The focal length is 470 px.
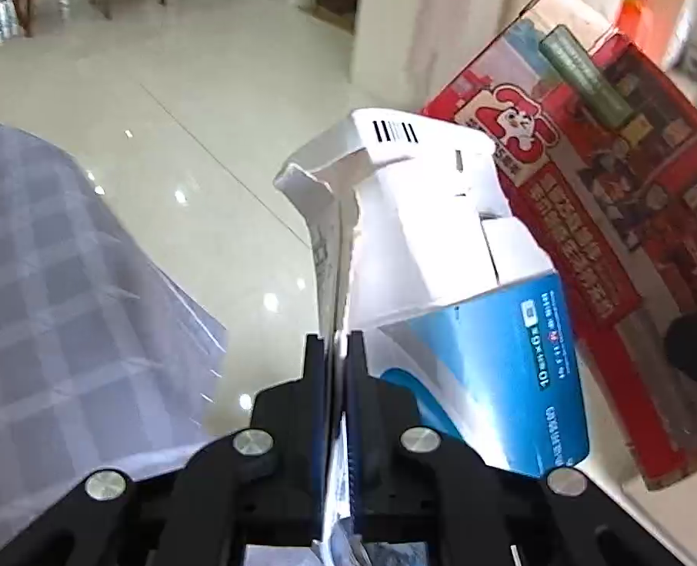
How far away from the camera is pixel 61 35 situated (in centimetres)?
190.4

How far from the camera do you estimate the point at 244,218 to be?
1.18m

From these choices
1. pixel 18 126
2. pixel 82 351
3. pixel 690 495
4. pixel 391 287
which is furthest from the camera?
pixel 18 126

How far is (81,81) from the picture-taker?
158.2 centimetres

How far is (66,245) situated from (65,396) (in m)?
0.09

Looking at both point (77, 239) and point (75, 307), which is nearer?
point (75, 307)

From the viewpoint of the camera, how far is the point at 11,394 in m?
0.13

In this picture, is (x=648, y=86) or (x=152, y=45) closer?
(x=648, y=86)

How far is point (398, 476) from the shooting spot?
77 mm

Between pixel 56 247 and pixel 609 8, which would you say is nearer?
pixel 56 247

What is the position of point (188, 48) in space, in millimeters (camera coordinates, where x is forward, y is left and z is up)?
(1844, 718, 1035)

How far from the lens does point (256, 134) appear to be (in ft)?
4.70

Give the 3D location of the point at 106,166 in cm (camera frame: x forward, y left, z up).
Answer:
(124.7, 72.0, 33.3)

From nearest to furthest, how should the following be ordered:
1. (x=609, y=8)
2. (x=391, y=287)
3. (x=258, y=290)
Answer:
(x=391, y=287) < (x=258, y=290) < (x=609, y=8)

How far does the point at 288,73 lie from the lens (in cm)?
175.3

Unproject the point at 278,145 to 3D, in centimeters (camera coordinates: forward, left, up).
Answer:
(140.4, 21.6, 42.0)

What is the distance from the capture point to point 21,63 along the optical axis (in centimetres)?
167.8

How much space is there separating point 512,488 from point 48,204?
0.24 m

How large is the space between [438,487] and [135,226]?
119.1 centimetres

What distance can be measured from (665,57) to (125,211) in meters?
3.34

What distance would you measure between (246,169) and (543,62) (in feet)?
4.05

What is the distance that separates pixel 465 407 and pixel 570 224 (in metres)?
0.09

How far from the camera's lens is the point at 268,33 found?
202.6cm
